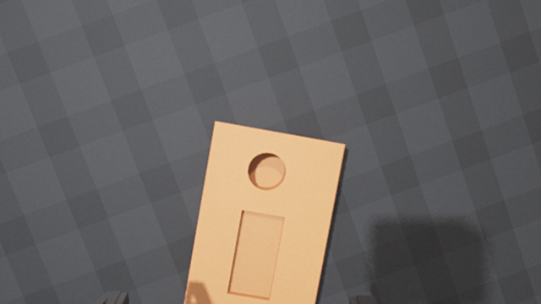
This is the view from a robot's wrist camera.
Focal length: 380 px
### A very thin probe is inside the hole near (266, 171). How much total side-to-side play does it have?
about 17 mm

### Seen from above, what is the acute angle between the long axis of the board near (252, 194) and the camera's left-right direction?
about 80°

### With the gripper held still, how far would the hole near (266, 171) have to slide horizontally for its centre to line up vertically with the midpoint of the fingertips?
about 36 mm

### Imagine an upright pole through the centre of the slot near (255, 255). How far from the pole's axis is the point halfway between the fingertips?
about 6 mm

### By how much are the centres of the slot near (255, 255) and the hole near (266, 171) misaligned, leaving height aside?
about 38 mm

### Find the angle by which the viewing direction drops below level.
about 86°

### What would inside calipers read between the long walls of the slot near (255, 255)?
about 20 mm

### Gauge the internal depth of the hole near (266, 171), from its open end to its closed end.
about 9 mm

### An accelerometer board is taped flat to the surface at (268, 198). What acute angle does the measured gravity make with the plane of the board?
about 90°

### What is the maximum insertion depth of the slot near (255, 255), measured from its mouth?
about 3 mm

